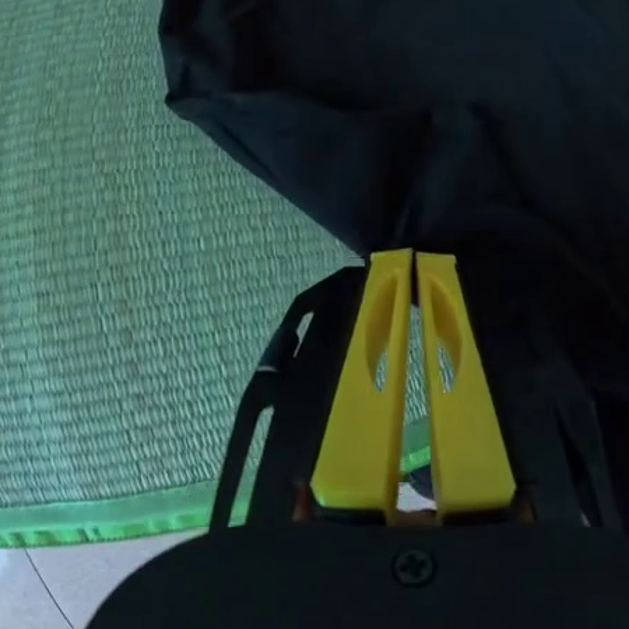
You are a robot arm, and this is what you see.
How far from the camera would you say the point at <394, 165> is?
19.0cm.
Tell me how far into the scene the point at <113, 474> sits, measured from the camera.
17.0cm.
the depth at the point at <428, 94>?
20.1cm.
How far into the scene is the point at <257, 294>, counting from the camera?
18.6cm.
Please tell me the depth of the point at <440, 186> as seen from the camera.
19.7cm.
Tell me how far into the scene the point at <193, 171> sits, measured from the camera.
18.2cm.
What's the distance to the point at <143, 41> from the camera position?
17.5cm.
